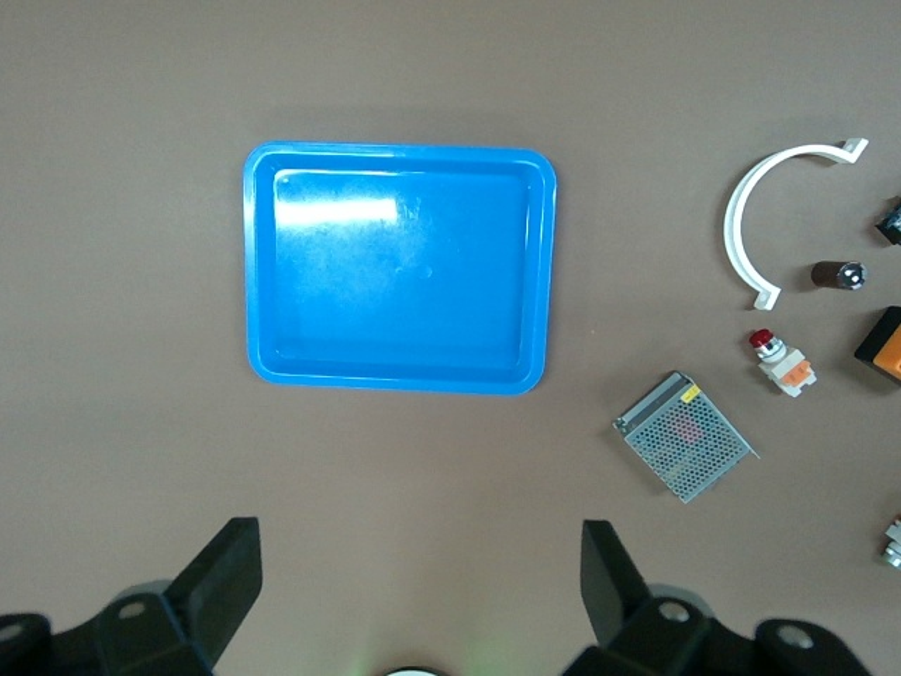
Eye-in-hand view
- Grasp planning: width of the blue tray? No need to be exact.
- 33 centimetres.
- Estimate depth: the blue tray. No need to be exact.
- 60 centimetres.
